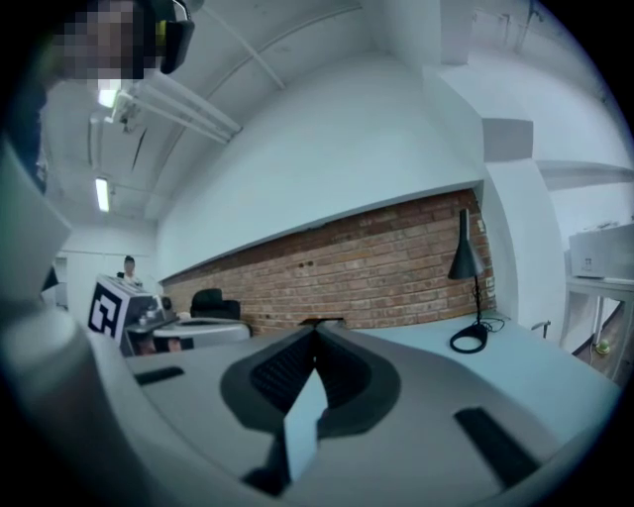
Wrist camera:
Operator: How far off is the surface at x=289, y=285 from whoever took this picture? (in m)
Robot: about 1.003 meters
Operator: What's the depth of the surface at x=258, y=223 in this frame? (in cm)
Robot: about 98.1 centimeters
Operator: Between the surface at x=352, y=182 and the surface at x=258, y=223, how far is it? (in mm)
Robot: about 671 millimeters
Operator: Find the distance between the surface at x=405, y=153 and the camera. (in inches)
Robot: about 23.9 inches
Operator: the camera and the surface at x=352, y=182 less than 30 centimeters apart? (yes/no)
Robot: no
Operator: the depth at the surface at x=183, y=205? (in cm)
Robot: about 171.9 centimeters
